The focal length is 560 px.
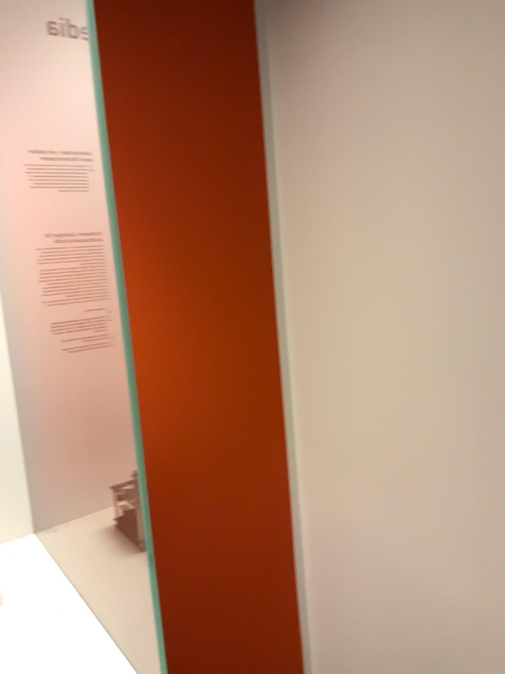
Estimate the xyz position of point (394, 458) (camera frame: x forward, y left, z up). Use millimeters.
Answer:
(1225, -315, -282)

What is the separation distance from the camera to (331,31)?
1.20m

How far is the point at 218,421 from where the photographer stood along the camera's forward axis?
4.52 ft

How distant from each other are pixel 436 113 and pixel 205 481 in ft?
3.14

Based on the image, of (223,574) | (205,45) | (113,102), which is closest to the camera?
(113,102)

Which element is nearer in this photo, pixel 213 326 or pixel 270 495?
pixel 213 326

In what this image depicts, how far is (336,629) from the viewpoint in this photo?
147cm

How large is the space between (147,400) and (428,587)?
2.40ft

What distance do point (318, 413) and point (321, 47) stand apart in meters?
0.85

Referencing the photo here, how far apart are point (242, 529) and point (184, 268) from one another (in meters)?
0.69

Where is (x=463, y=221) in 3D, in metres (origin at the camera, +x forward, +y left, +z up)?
(1.01, -0.38, 0.20)

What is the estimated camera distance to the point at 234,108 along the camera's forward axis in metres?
1.34

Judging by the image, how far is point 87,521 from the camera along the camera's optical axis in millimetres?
1191

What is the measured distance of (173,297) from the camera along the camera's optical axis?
50.2 inches

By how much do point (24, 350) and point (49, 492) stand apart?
1.01ft

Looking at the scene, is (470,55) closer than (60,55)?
Yes

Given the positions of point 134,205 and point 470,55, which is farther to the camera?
point 134,205

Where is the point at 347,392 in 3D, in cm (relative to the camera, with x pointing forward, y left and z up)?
(132, -23, -15)

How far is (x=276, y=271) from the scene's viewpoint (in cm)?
145

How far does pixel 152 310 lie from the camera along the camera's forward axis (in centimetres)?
125

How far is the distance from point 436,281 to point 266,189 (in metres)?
0.55

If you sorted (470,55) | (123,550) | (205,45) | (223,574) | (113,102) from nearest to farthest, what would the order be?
(470,55) → (123,550) → (113,102) → (205,45) → (223,574)

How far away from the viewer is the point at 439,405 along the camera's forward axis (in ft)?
3.64
